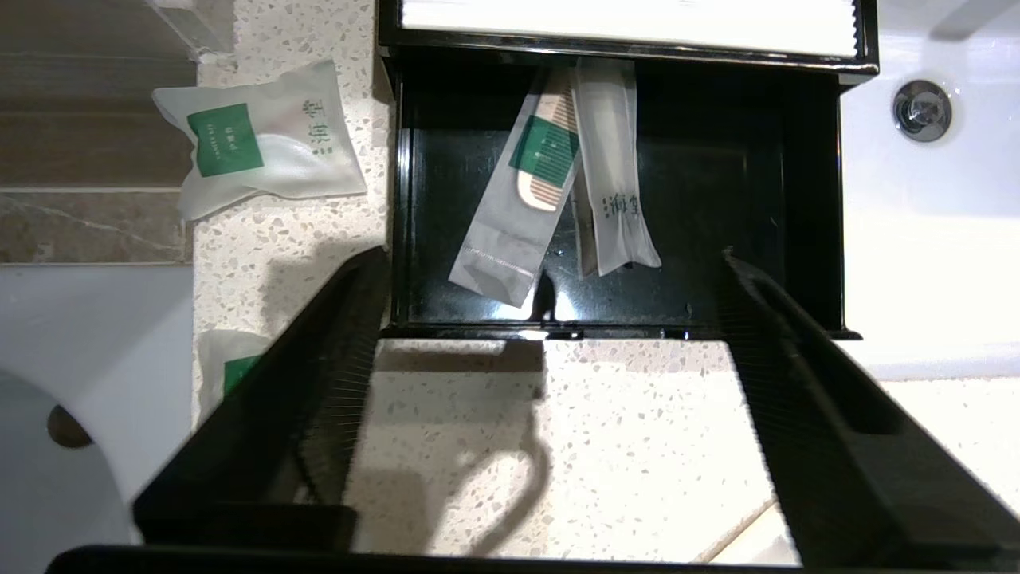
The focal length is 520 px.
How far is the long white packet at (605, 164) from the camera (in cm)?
25.5
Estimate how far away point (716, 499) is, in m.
0.276
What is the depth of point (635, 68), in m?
0.238
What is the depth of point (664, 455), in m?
0.274
